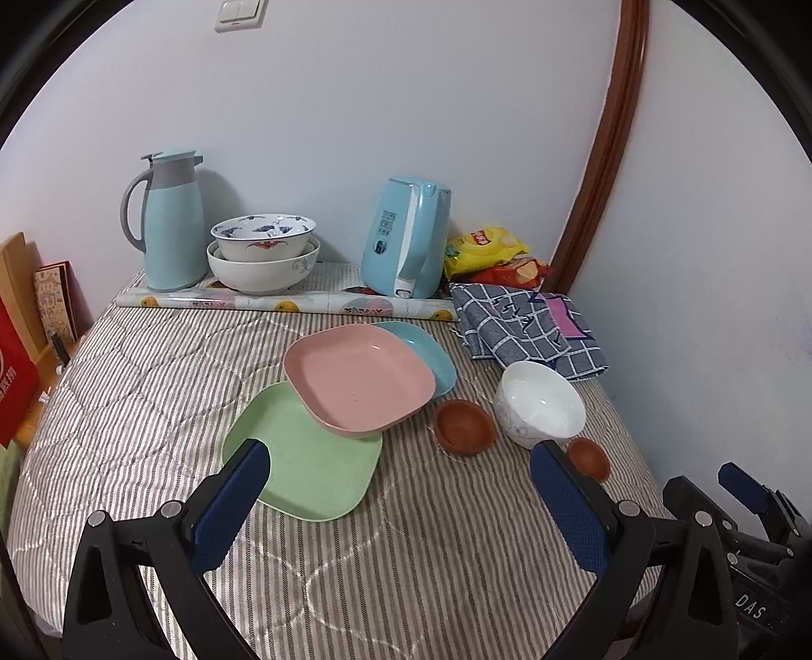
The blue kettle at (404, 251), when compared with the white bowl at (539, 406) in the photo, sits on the left.
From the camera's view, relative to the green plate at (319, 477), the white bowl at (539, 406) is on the right.
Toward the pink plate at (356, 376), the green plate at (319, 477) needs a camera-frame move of 1.1 inches right, 3.7 inches up and 2.6 inches forward.
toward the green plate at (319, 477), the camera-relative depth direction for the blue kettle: closer
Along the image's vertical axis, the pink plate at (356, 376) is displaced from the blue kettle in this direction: down.
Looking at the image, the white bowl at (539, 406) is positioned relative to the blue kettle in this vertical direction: down.
